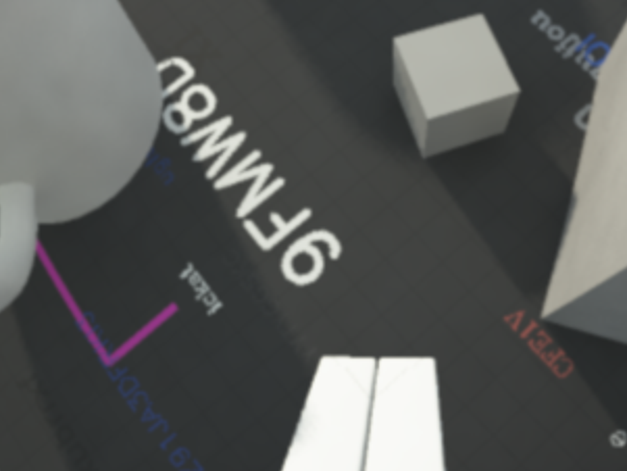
Of the spot at (x=463, y=126) and the spot at (x=259, y=86), the more distant from the viewpoint is the spot at (x=259, y=86).
Taking depth into account, the spot at (x=207, y=209) and the block at (x=453, y=84) are 2.8 inches apart.
Taking depth into account, the spot at (x=144, y=355) and the spot at (x=544, y=132) are 4.8 inches apart.
The block at (x=453, y=84) appears at a camera distance of 5.5 inches.
The segment joining the spot at (x=92, y=88) and the spot at (x=259, y=86) has a length of 2.1 inches.
From the lens, the spot at (x=144, y=355) is about 6.1 inches away.
Looking through the camera, the spot at (x=92, y=88) is about 5.3 inches away.
